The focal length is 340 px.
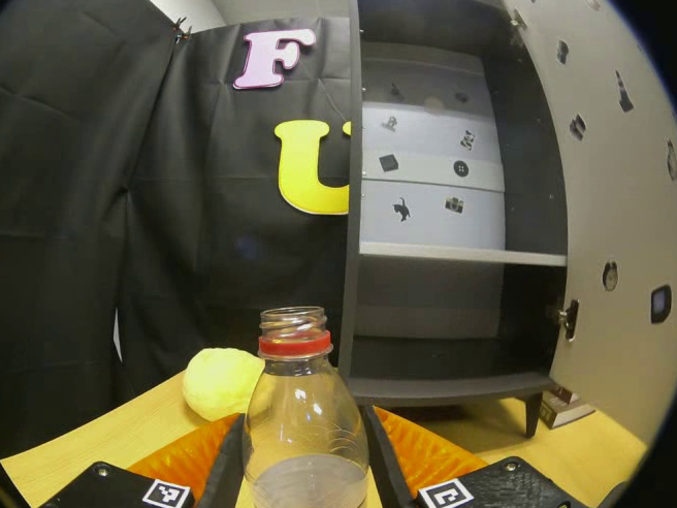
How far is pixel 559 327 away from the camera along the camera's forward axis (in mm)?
408

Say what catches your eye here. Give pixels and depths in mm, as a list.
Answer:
- counter (113,447): 314 mm
- cabinet (454,189): 676 mm

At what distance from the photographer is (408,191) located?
0.68 meters

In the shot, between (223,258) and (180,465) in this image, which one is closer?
(180,465)

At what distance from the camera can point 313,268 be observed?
0.87m

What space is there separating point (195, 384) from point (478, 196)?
697mm

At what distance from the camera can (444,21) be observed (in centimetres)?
54.3

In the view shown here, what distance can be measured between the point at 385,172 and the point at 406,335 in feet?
1.33

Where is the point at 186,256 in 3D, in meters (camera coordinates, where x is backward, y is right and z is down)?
(-0.888, -0.443, 0.008)

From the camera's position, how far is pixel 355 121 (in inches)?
16.46

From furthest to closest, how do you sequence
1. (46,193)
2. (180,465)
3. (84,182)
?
(84,182) > (46,193) > (180,465)

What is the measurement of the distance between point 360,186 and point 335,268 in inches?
18.38

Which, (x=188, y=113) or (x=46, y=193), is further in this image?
(x=188, y=113)

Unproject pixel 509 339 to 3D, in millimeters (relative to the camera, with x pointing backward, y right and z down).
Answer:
(-603, 361, 199)

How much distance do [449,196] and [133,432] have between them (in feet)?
2.59

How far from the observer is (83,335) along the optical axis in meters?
0.72

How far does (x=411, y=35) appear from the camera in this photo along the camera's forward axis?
0.64 metres

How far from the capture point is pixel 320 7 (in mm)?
1998
